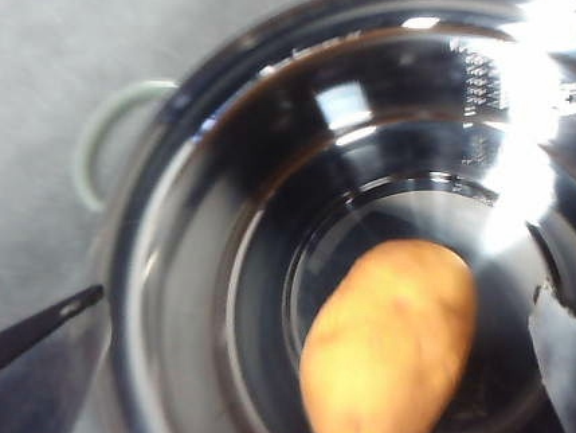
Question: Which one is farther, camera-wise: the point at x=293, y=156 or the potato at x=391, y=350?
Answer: Out of the point at x=293, y=156 and the potato at x=391, y=350, the one further from the camera is the point at x=293, y=156.

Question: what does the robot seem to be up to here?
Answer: it seems to be putting a potato into a metal pot or taking it out.

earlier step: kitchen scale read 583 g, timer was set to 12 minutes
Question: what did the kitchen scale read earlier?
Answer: 583 g

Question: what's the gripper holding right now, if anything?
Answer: it doesn't look like it's holding anything, the jaws are apart.

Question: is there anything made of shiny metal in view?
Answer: yes, there's a shiny metal pot.

